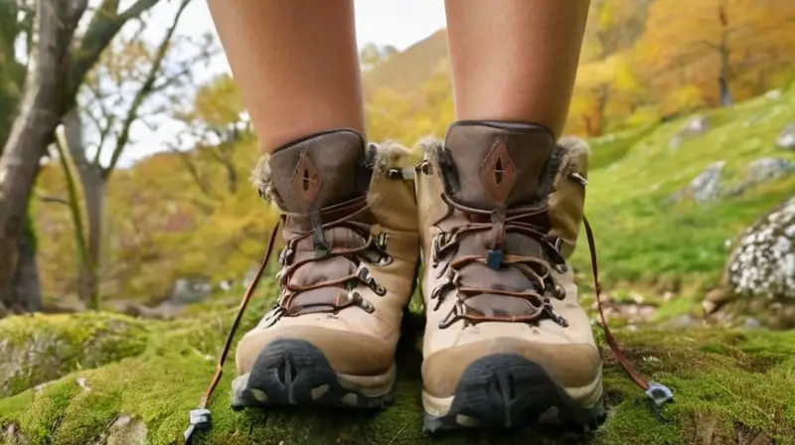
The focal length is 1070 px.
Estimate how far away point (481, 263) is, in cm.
69.7
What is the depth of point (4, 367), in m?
0.952
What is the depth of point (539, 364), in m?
0.612
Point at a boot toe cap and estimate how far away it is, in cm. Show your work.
Pixel: (538, 353)
Endpoints: (422, 367), (599, 359)
Apparent size = sqrt((599 - 422)**2 + (367 - 359)**2) = 177 px
True size ~ 10.4 cm
Depth = focal length * true size / apparent size = 1070 * 10.4 / 177 = 62.9 cm
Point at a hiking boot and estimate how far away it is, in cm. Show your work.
Pixel: (503, 279)
Endpoints: (497, 124), (512, 425)
Apparent size = sqrt((512 - 497)**2 + (425 - 124)**2) = 301 px
True size ~ 19.4 cm
Depth = focal length * true size / apparent size = 1070 * 19.4 / 301 = 69.0 cm
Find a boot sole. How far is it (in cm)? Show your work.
Pixel: (511, 399)
Endpoints: (423, 397), (602, 401)
Apparent size = sqrt((602 - 423)**2 + (401 - 397)**2) = 179 px
True size ~ 10.1 cm
Depth = focal length * true size / apparent size = 1070 * 10.1 / 179 = 60.4 cm
